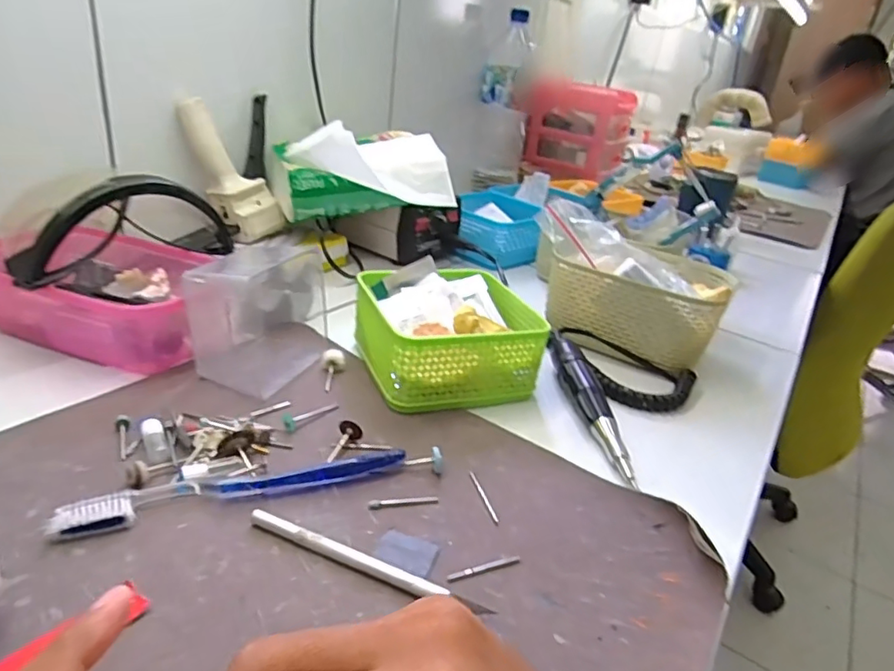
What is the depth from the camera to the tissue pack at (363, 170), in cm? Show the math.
Edges: (269, 176), (446, 158)
Actual span across the line of sight: about 19.4 cm
Span in pixels = sqrt((446 - 269)^2 + (176 - 158)^2) = 178 px
Focal length: about 570 px
Depth = focal length * actual span / span in pixels = 570 * 19.4 / 178 = 62.1 cm
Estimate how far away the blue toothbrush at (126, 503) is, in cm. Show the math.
Edges: (46, 526), (405, 453)
Actual span across the line of sight: about 21.3 cm
Span in pixels = sqrt((405 - 46)^2 + (526 - 453)^2) = 366 px
Depth = focal length * actual span / span in pixels = 570 * 21.3 / 366 = 33.2 cm
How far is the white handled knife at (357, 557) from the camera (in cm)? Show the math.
Edges: (252, 513), (486, 614)
Actual span across the line of sight: about 13.1 cm
Span in pixels = sqrt((486 - 252)^2 + (614 - 513)^2) = 255 px
Depth = focal length * actual span / span in pixels = 570 * 13.1 / 255 = 29.3 cm
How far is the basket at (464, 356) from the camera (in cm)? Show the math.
Edges: (354, 334), (549, 334)
Actual span across the line of sight: about 16.6 cm
Span in pixels = 549 - 354 = 195 px
Depth = focal length * actual span / span in pixels = 570 * 16.6 / 195 = 48.5 cm
